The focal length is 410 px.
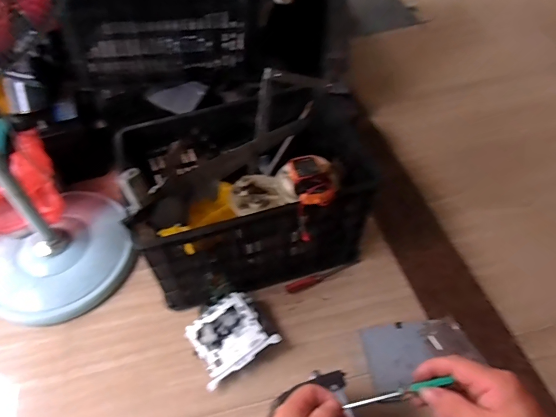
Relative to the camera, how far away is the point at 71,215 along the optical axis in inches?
42.32

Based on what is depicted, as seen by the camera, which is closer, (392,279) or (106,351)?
(106,351)

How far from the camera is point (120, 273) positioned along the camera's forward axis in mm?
1016

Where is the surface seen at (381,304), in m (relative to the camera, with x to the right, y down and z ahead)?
(0.235, 0.221, 0.964)

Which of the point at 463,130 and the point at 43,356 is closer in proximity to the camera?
the point at 43,356

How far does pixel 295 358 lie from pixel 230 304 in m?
0.181

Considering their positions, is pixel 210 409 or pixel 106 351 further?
pixel 106 351

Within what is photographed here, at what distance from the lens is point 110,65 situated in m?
1.046

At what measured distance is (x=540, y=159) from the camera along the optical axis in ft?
4.583

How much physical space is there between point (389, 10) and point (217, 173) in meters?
1.280

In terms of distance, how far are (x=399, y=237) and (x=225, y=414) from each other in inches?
22.21

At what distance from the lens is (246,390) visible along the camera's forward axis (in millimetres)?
823

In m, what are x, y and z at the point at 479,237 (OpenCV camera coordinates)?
(0.573, 0.086, 1.247)

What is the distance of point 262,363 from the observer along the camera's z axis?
0.857 m

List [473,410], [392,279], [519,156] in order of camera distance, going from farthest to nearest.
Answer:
[519,156], [392,279], [473,410]

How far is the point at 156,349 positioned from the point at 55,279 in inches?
13.45

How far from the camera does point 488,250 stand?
1244 millimetres

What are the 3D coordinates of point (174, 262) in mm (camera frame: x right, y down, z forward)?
(-205, 107, 800)

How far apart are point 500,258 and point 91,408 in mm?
1135

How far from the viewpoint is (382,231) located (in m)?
1.051

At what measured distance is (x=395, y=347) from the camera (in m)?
0.879

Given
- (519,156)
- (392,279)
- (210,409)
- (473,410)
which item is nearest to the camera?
(473,410)

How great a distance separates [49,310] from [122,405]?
1.029 ft
